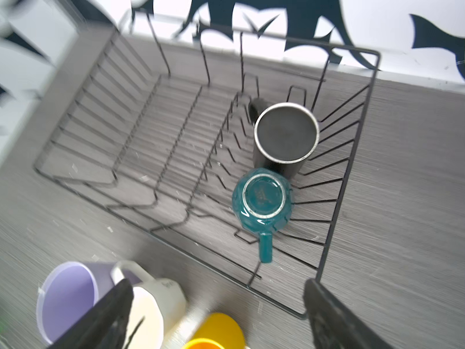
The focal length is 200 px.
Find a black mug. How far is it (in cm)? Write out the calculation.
Position in the image: (286, 126)
Edge pixels: (254, 135), (317, 144)
Apparent span = √((317 - 254)² + (144 - 135)²) = 64 px
True span ≈ 7.8 cm
Distance = focal length · true span / apparent span = 200 · 7.8 / 64 = 24.4 cm
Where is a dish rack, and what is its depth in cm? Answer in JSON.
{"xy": [149, 146], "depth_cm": 42.8}
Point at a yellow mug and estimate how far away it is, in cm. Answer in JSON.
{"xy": [218, 333], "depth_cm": 25.1}
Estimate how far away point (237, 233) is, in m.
0.348
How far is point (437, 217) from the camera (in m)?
0.300
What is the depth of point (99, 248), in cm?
39.1
